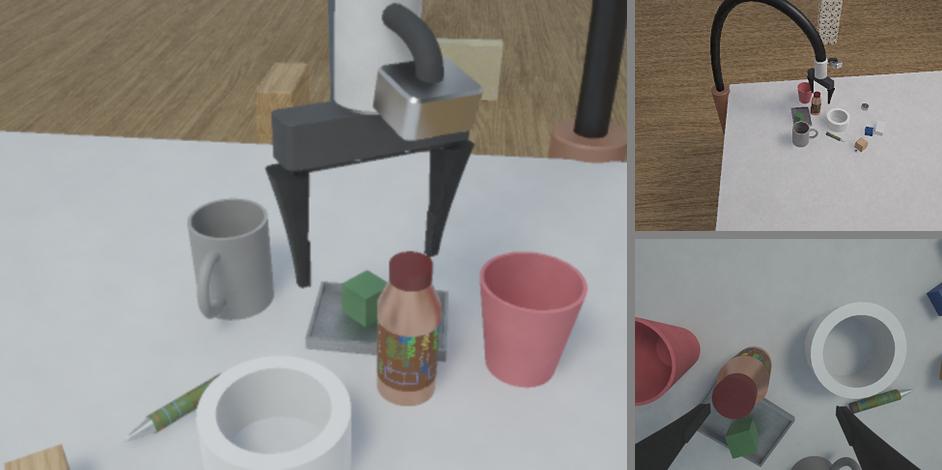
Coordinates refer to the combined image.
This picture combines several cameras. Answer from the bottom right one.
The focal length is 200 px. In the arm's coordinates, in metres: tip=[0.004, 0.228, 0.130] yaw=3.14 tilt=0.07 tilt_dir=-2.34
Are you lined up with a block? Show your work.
Block: at (742, 438)
Where the gripper would land: (775, 370)
Error right in the image ≈ -0.037 m
Error up in the image ≈ -0.073 m
Image right, in the arm's axes = (cos(yaw), sin(yaw)) = (cos(3.14), sin(3.14)) = (-1.000, 0.002)
Image up, in the arm's axes = (-sin(yaw), cos(yaw)) = (-0.002, -1.000)
Move = error right × image right + error up × image up = -0.037 × (-1.000, 0.002) + (-0.073) × (-0.002, -1.000) = (0.037, 0.073) m
Target = tip + move = (0.004, 0.228) + (0.037, 0.073) = (0.041, 0.301) m
Distance to move = √(0.037² + 0.073²) = 0.082 m
Lined up (within 0.02 m)? 0.082 ≥ 0.02, so no
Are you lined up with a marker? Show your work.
Marker: at (878, 400)
Where the gripper would land: (775, 370)
Error right in the image ≈ 0.132 m
Error up in the image ≈ -0.035 m
Image right, in the arm's axes = (cos(yaw), sin(yaw)) = (cos(3.14), sin(3.14)) = (-1.000, 0.002)
Image up, in the arm's axes = (-sin(yaw), cos(yaw)) = (-0.002, -1.000)
Move = error right × image right + error up × image up = 0.132 × (-1.000, 0.002) + (-0.035) × (-0.002, -1.000) = (-0.132, 0.035) m
Target = tip + move = (0.004, 0.228) + (-0.132, 0.035) = (-0.128, 0.263) m
Distance to move = √((-0.132)² + 0.035²) = 0.137 m
Lined up (within 0.02 m)? 0.137 ≥ 0.02, so no
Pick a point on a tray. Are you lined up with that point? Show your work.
Tray: at (764, 420)
Where the gripper would land: (775, 370)
Error right in the image ≈ -0.014 m
Error up in the image ≈ -0.067 m
Image right, in the arm's axes = (cos(yaw), sin(yaw)) = (cos(3.14), sin(3.14)) = (-1.000, 0.002)
Image up, in the arm's axes = (-sin(yaw), cos(yaw)) = (-0.002, -1.000)
Move = error right × image right + error up × image up = -0.014 × (-1.000, 0.002) + (-0.067) × (-0.002, -1.000) = (0.014, 0.067) m
Target = tip + move = (0.004, 0.228) + (0.014, 0.067) = (0.018, 0.295) m
Distance to move = √(0.014² + 0.067²) = 0.068 m
Lined up (within 0.02 m)? 0.068 ≥ 0.02, so no
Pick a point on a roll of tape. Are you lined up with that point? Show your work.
Roll of tape: at (880, 358)
Where the gripper would land: (775, 370)
Error right in the image ≈ 0.124 m
Error up in the image ≈ 0.021 m
Image right, in the arm's axes = (cos(yaw), sin(yaw)) = (cos(3.14), sin(3.14)) = (-1.000, 0.002)
Image up, in the arm's axes = (-sin(yaw), cos(yaw)) = (-0.002, -1.000)
Move = error right × image right + error up × image up = 0.124 × (-1.000, 0.002) + 0.021 × (-0.002, -1.000) = (-0.124, -0.021) m
Target = tip + move = (0.004, 0.228) + (-0.124, -0.021) = (-0.120, 0.207) m
Distance to move = √((-0.124)² + (-0.021)²) = 0.126 m
Lined up (within 0.02 m)? 0.126 ≥ 0.02, so no
